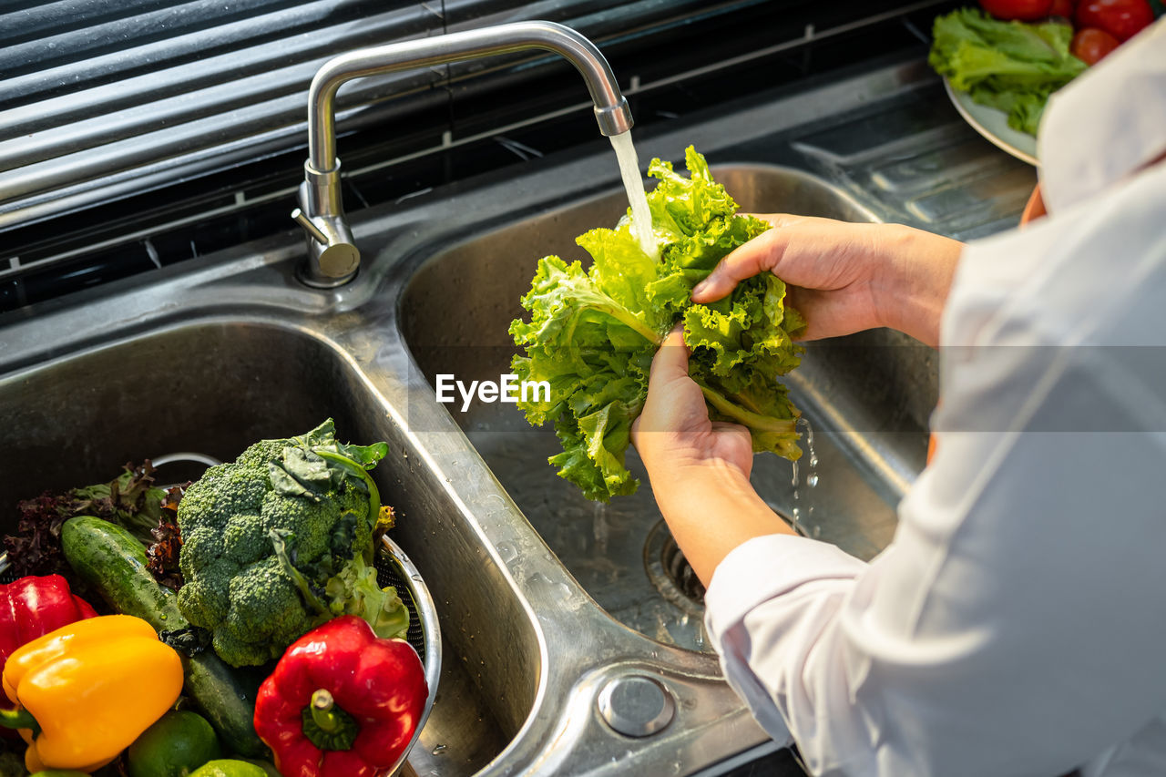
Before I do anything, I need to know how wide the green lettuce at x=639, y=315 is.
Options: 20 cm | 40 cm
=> 20 cm
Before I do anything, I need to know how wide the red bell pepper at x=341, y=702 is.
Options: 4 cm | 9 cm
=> 9 cm
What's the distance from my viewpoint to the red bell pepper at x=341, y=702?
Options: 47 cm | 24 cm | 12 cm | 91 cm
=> 91 cm
